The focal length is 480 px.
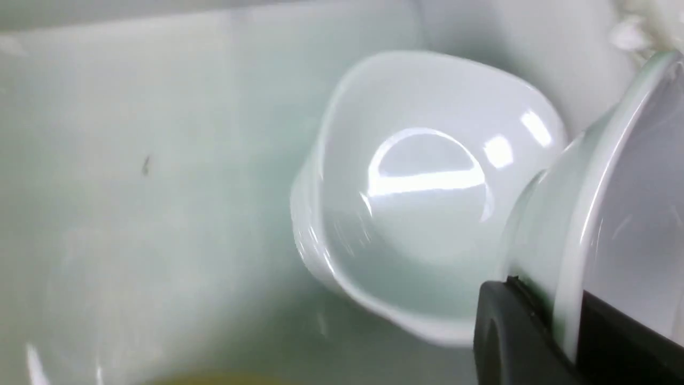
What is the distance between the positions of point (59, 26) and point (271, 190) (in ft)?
0.579

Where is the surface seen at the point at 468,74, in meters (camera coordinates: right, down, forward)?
(0.060, -0.060, 0.233)

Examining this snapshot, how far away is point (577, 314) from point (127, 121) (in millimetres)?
303

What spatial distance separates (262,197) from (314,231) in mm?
128

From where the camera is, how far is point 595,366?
93mm

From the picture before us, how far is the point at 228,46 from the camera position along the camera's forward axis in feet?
1.131

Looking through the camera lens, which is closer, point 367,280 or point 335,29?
point 367,280

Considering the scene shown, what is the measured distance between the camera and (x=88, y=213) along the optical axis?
1.000ft

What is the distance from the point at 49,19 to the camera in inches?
12.69

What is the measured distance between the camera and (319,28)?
361 millimetres

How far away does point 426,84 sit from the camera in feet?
0.757

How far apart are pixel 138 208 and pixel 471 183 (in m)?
0.209

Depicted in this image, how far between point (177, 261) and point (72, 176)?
85mm

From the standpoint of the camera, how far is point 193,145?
0.327 metres

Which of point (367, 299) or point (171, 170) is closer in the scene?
point (367, 299)

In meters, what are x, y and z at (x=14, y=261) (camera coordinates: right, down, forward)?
(-0.199, 0.038, 0.292)

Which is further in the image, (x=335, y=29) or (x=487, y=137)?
(x=335, y=29)

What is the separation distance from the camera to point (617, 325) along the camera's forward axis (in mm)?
95

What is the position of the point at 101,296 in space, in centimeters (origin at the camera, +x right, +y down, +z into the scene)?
(-14.8, 6.0, 29.6)

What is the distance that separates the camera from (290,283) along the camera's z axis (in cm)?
31.8

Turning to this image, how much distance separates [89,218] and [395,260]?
0.661ft

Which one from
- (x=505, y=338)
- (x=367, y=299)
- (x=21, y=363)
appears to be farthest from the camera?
(x=21, y=363)

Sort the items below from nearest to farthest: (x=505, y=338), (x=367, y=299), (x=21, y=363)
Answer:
1. (x=505, y=338)
2. (x=367, y=299)
3. (x=21, y=363)
